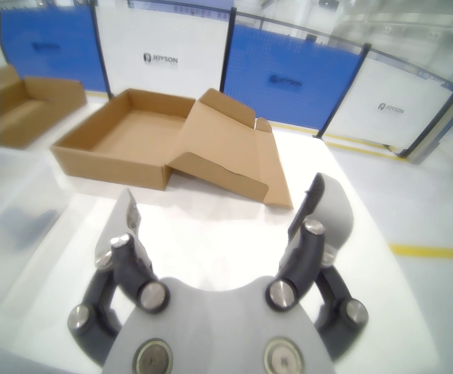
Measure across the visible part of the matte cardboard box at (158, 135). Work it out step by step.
Real span ~ 48.9 cm
Edge pixels: (80, 124), (277, 152)
Span in the image = sqrt((277 - 80)**2 + (152 - 124)**2) = 199 px
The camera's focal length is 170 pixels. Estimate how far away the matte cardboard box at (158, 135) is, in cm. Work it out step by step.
Depth = focal length * real span / span in the image = 170 * 48.9 / 199 = 41.8 cm
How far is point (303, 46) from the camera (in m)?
1.796
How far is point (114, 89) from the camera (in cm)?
225.1
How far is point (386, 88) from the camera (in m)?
2.045
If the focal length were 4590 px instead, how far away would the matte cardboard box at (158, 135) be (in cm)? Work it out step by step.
Depth = focal length * real span / span in the image = 4590 * 48.9 / 199 = 1127.9 cm
